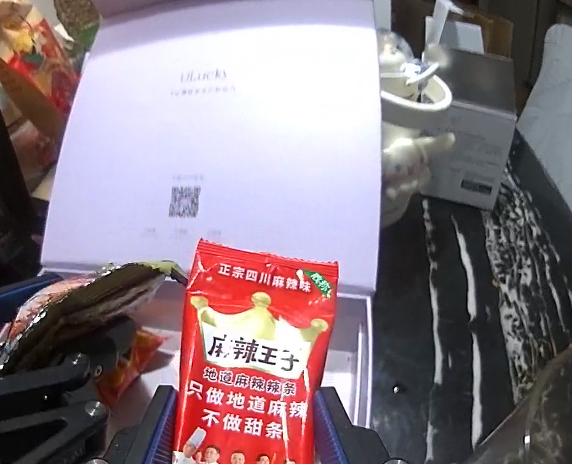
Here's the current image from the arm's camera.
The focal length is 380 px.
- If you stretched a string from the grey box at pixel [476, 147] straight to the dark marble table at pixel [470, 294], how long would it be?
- ~5.4 inches
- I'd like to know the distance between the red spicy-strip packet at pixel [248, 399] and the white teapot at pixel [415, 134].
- ~8.4 inches
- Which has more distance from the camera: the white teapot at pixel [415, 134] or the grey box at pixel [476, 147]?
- the grey box
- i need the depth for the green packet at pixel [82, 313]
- ~4.8 inches
